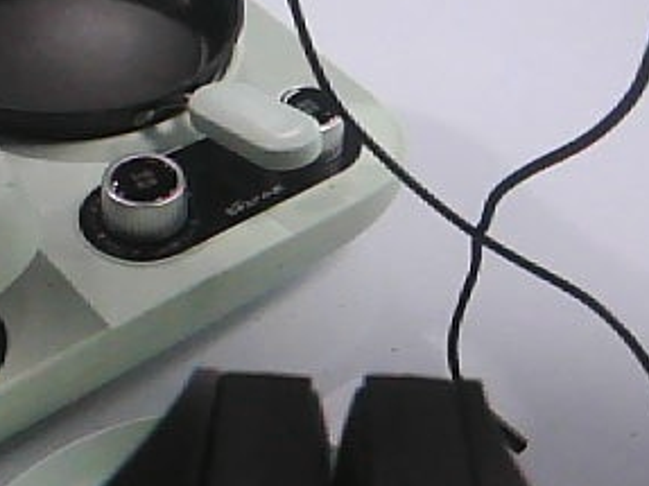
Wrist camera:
Input: Could you check if the surface at (x=595, y=39) is closer to the camera than 100 cm? Answer yes or no.
Output: Yes
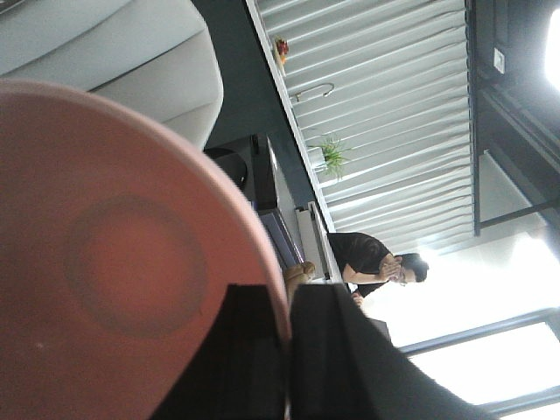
Input: Could you check if the surface at (x=88, y=148) is closer to the camera than 10 cm? Answer yes or no.
Output: No
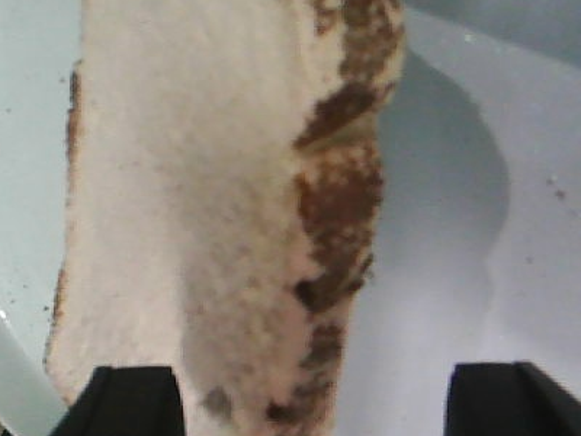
Input: Could you check if the surface at (x=144, y=55) is closer to the camera than 11 cm? Answer yes or no.
Output: No
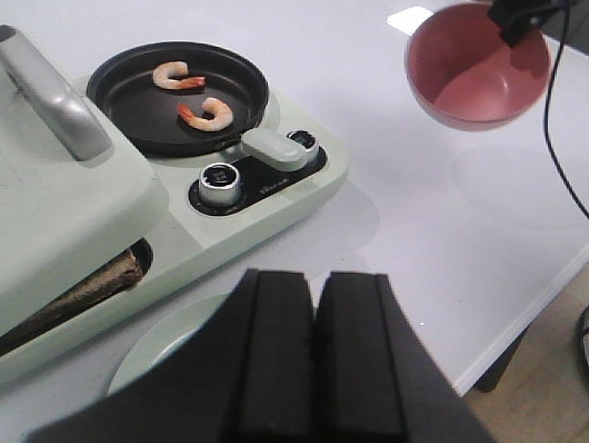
Input: Could you check if the surface at (x=238, y=215) is closer to the camera than 25 cm? Answer yes or no.
Output: No
